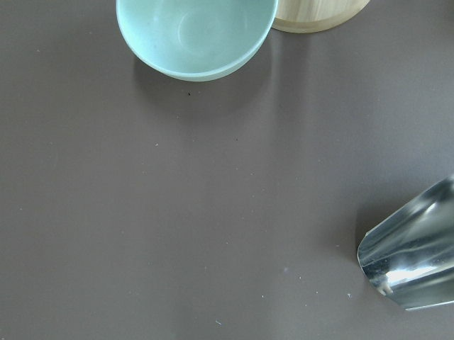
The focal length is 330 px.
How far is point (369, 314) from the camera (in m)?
0.28
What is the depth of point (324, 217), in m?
0.29
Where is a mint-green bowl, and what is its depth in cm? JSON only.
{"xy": [195, 35], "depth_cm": 31.8}
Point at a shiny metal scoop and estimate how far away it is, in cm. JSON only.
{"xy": [415, 262], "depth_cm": 27.0}
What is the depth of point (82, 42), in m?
0.34
